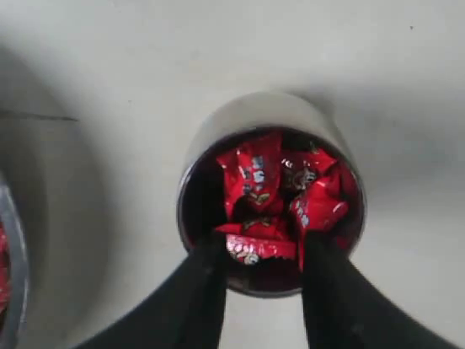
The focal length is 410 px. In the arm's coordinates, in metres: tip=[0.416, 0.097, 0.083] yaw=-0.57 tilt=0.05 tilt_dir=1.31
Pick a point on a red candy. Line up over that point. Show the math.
Red candy: at (251, 167)
Spot straight below the gripper: (266, 208)
Gap right in the image ≈ -0.006 m
Gap up in the image ≈ 0.016 m
Image right, in the arm's axes = (cos(yaw), sin(yaw)) = (cos(-0.57), sin(-0.57)) = (0.842, -0.540)
Image up, in the arm's axes = (-sin(yaw), cos(yaw)) = (0.540, 0.842)
Move = gap right × image right + gap up × image up = -0.006 × (0.842, -0.540) + 0.016 × (0.540, 0.842) = (0.004, 0.017) m
New position = tip + move = (0.416, 0.097) + (0.004, 0.017) = (0.420, 0.114) m
Distance to move = √(0.004² + 0.017²) = 0.017 m
Lined up already (within 0.02 m)? 0.017 < 0.02, so yes
